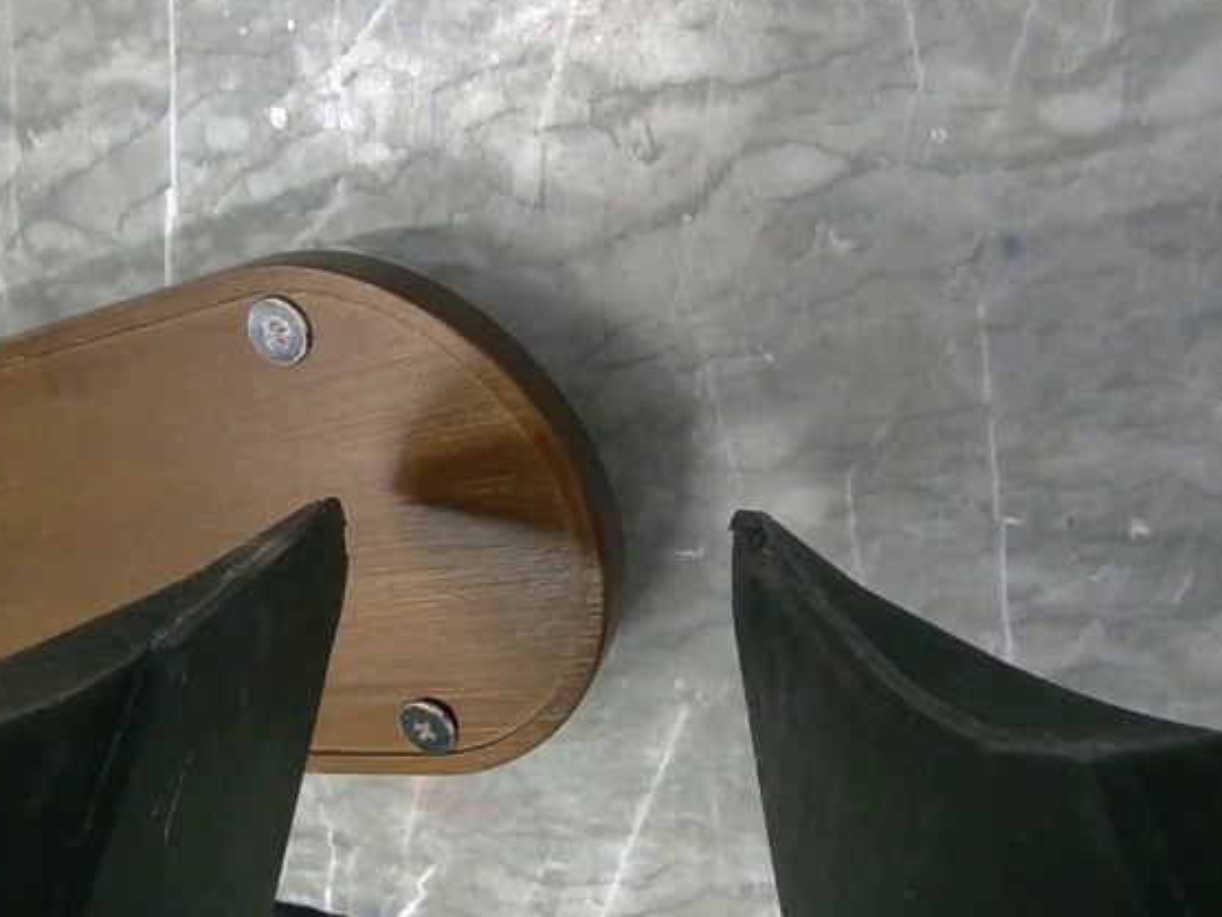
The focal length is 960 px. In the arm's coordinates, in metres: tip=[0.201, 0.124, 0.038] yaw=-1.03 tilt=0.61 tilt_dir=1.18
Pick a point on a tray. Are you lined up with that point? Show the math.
Tray: at (60, 517)
Going straight down, the gripper lands at: (536, 517)
Offset right in the image ≈ -0.106 m
Offset up in the image ≈ -0.021 m
Image right, in the arm's axes = (cos(yaw), sin(yaw)) = (cos(-1.03), sin(-1.03)) = (0.515, -0.857)
Image up, in the arm's axes = (-sin(yaw), cos(yaw)) = (0.857, 0.515)
Move = offset right * image right + offset up * image up = -0.106 * (0.515, -0.857) + (-0.021) * (0.857, 0.515) = (-0.073, 0.080) m
Target = tip + move = (0.201, 0.124) + (-0.073, 0.080) = (0.128, 0.204) m
Distance to move = sqrt((-0.073)^2 + 0.080^2) = 0.108 m
Lined up (within 0.02 m)? 0.108 >= 0.02, so no
